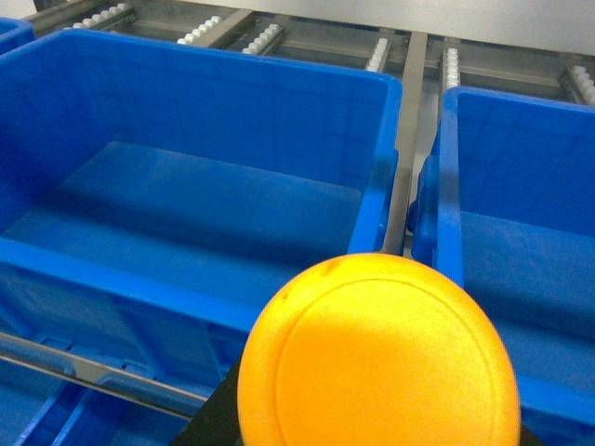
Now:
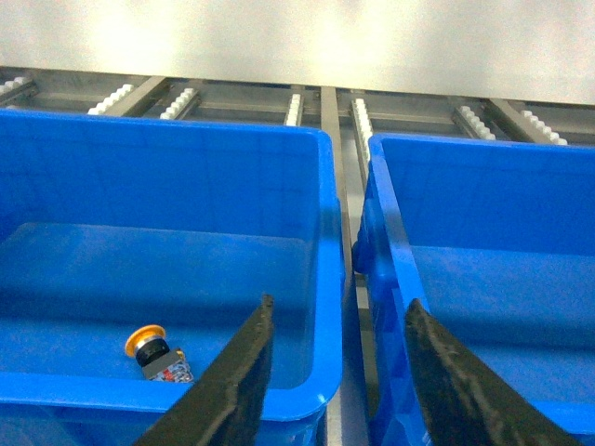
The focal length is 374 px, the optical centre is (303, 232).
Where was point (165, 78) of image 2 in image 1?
[251, 12]
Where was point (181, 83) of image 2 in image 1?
[267, 18]
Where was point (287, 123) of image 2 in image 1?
[368, 69]
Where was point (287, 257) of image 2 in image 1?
[341, 206]
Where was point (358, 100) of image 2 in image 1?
[450, 50]
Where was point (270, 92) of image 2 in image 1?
[356, 34]
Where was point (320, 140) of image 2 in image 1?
[390, 88]
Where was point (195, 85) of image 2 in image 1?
[281, 21]
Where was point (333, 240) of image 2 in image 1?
[380, 191]
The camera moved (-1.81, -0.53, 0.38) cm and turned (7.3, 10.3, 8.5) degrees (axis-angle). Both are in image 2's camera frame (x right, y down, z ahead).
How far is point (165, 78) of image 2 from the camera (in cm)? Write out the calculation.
Same point in image 1: (251, 12)
Lens distortion: small
Corrected for the turn = (251, 12) rotated by (-7.3, -10.3, -8.5) degrees = (157, 78)
Disparity in x = 157 − 165 = -8 px, too small to triangulate
Depth ≈ 96.9 cm
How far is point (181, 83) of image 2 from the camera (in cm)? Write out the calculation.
Same point in image 1: (267, 18)
Lens distortion: small
Corrected for the turn = (267, 18) rotated by (-7.3, -10.3, -8.5) degrees = (174, 82)
Disparity in x = 174 − 181 = -7 px, too small to triangulate
Depth ≈ 99.1 cm
